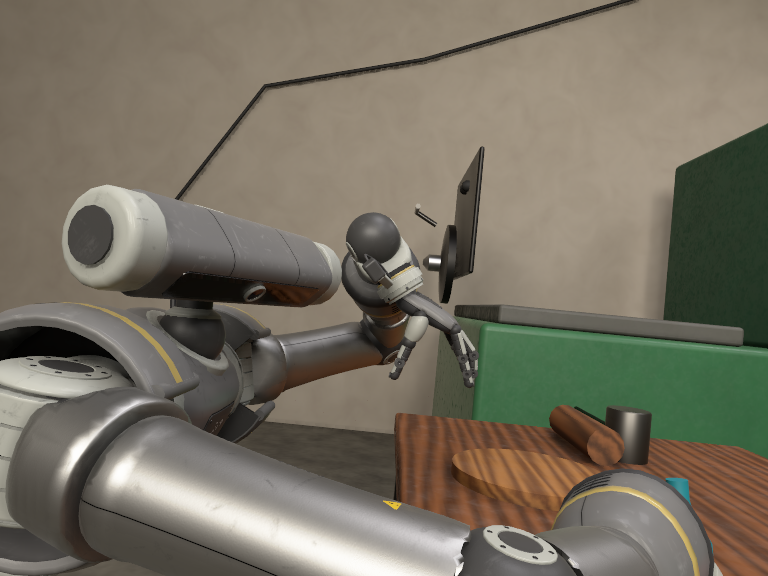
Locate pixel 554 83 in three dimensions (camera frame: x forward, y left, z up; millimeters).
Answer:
(5510, -1646, 1974)

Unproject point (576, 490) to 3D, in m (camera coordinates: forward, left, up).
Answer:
(0.487, -0.164, -0.173)

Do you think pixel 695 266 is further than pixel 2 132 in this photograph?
No

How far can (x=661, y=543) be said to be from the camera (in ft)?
1.28

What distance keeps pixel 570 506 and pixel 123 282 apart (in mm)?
387

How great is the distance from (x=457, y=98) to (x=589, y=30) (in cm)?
143.9

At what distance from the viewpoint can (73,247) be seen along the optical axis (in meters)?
0.44

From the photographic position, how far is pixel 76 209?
44.6cm

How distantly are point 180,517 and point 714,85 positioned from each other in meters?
6.48

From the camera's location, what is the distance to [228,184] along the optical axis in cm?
551.0

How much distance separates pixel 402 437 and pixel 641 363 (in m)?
1.69

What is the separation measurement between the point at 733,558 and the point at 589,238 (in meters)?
4.79

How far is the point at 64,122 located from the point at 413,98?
3.40 m

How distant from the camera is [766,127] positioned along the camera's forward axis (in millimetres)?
3711

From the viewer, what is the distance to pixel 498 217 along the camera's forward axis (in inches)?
215.57

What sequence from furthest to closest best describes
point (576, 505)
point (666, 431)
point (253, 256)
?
point (666, 431), point (253, 256), point (576, 505)

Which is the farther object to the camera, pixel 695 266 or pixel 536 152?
pixel 536 152

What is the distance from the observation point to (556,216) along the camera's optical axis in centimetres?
547.1

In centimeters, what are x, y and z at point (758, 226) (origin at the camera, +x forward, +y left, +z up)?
(369.4, -242.3, 39.8)

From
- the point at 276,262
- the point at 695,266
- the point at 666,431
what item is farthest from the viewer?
the point at 695,266

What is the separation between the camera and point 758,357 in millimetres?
2786

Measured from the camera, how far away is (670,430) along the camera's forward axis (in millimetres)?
2780

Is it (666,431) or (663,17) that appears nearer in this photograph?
(666,431)
